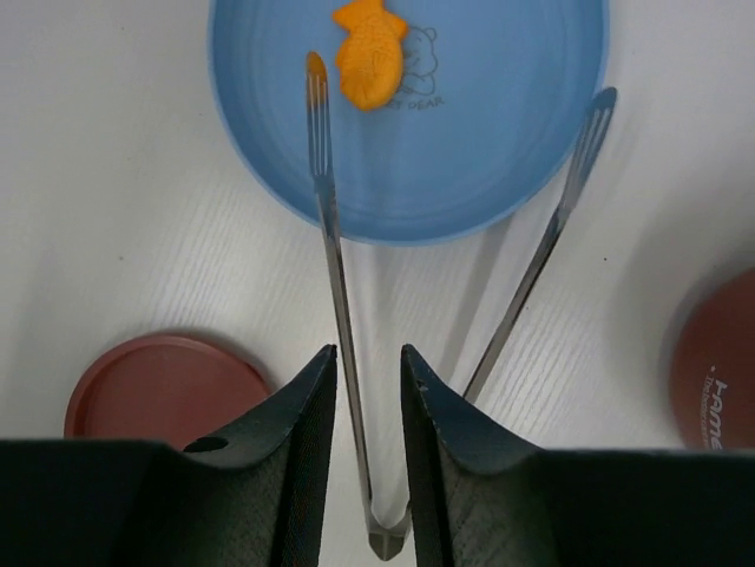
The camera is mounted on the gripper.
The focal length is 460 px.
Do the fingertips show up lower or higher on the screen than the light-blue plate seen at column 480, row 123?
lower
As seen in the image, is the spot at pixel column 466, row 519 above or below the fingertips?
below
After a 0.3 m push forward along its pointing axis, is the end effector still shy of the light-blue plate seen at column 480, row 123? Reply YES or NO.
NO
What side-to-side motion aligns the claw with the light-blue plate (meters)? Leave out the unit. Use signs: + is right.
+0.061
